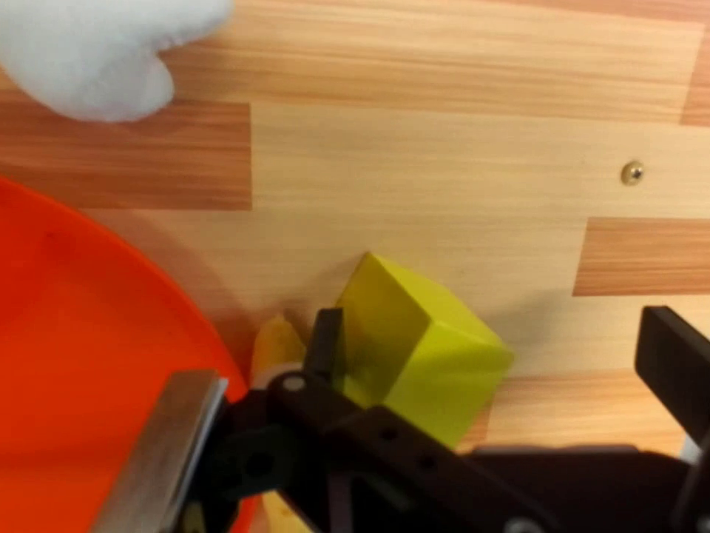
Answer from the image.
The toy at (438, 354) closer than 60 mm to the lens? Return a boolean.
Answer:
false
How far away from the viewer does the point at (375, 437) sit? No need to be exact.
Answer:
88 mm
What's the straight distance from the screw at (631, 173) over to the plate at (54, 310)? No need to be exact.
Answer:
186 mm
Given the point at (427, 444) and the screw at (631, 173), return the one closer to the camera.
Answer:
the point at (427, 444)
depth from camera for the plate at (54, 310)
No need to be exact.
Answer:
170 mm
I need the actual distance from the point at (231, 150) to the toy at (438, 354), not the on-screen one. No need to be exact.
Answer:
82 mm
